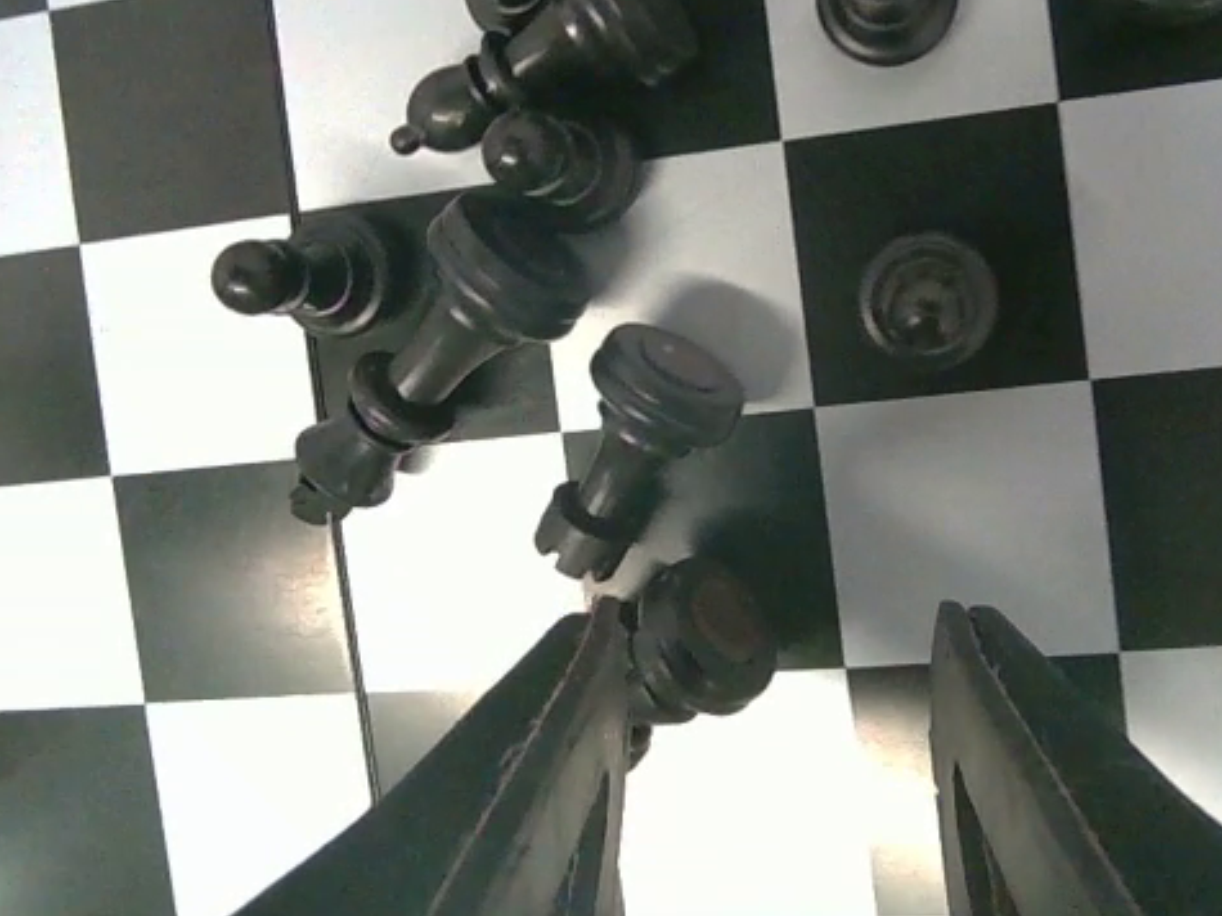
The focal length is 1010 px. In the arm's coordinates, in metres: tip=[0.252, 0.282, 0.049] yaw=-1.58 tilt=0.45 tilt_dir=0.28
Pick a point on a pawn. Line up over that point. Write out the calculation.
Pawn: at (328, 276)
Where the gripper would land: (805, 585)
Offset right in the picture ≈ -0.054 m
Offset up in the picture ≈ 0.038 m
Picture right, in the arm's axes = (cos(yaw), sin(yaw)) = (cos(-1.58), sin(-1.58)) = (-0.009, -1.000)
Picture up, in the arm's axes = (-sin(yaw), cos(yaw)) = (1.000, -0.009)
Move = offset right * picture right + offset up * picture up = -0.054 * (-0.009, -1.000) + 0.038 * (1.000, -0.009) = (0.038, 0.054) m
Target = tip + move = (0.252, 0.282) + (0.038, 0.054) = (0.290, 0.336) m
Length of the move = sqrt(0.038^2 + 0.054^2) = 0.066 m
Already lined up (within 0.02 m)? 0.066 >= 0.02, so no
